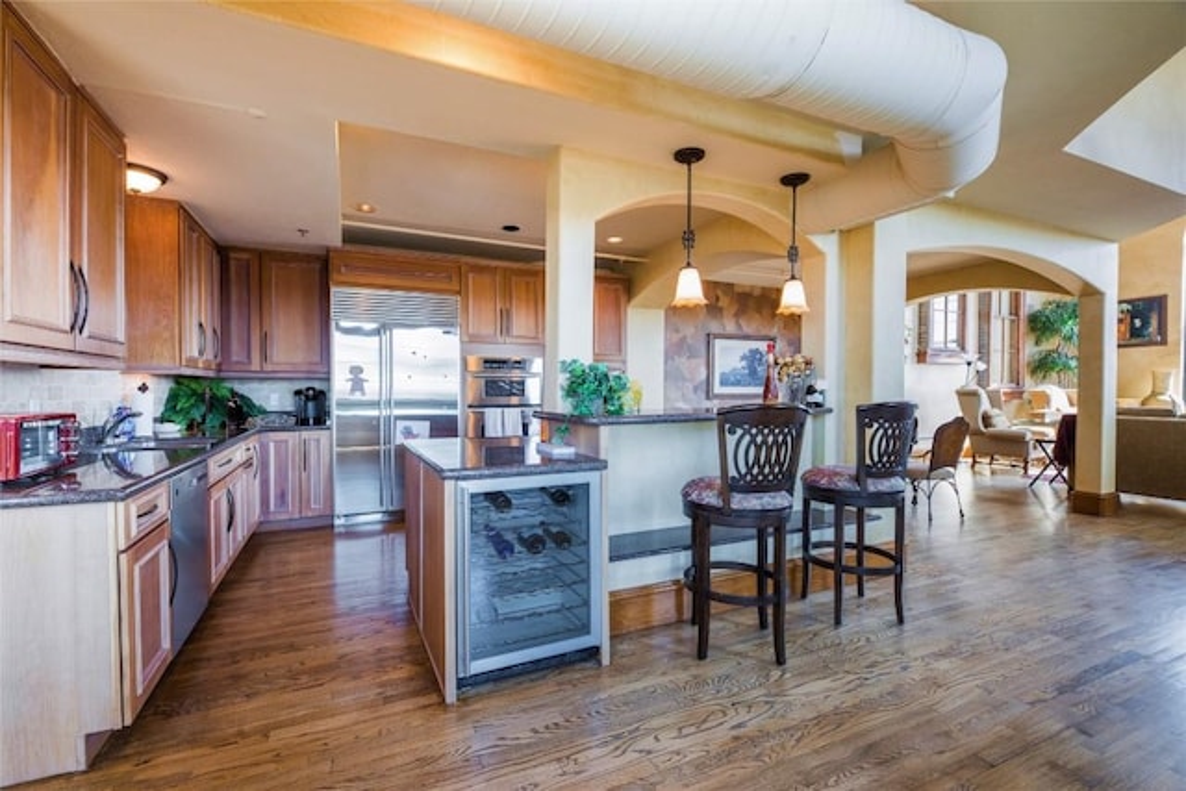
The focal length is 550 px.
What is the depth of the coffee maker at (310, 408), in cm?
490.4
